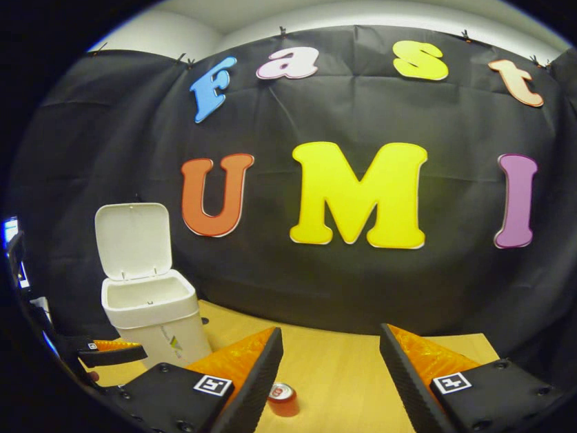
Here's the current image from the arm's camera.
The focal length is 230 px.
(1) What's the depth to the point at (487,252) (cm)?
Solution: 39.9 cm
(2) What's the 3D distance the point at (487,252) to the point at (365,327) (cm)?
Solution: 45.2 cm
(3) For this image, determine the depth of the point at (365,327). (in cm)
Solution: 57.4 cm
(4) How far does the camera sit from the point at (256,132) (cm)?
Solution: 66.1 cm
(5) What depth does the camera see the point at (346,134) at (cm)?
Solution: 54.7 cm
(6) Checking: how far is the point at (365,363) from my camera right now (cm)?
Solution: 45.2 cm
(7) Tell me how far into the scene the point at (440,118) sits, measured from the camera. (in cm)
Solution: 45.3 cm
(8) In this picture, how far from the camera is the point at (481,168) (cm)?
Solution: 40.1 cm
